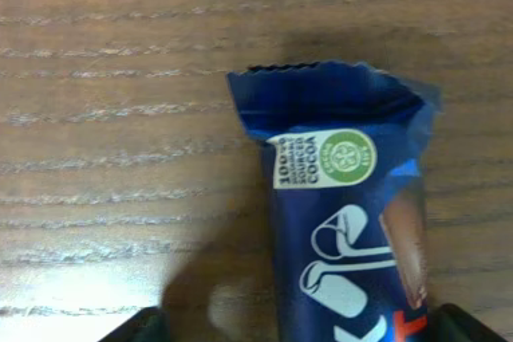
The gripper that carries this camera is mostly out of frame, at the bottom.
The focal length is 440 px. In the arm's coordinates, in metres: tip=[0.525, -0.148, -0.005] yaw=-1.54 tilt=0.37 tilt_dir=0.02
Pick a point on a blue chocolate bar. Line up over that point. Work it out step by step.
Blue chocolate bar: at (346, 276)
Spot straight below the gripper: (293, 340)
Error right in the picture ≈ 0.010 m
Error up in the picture ≈ 0.020 m
Picture right, in the arm's axes = (cos(yaw), sin(yaw)) = (cos(-1.54), sin(-1.54)) = (0.031, -1.000)
Picture up, in the arm's axes = (-sin(yaw), cos(yaw)) = (1.000, 0.031)
Move = error right · picture right + error up · picture up = 0.010 · (0.031, -1.000) + 0.020 · (1.000, 0.031) = (0.020, -0.009) m
Target = tip + move = (0.525, -0.148) + (0.020, -0.009) = (0.545, -0.157) m
Distance to move = √(0.020² + (-0.009)²) = 0.022 m
Lined up before moving (within 0.02 m)? 0.022 ≥ 0.02, so no
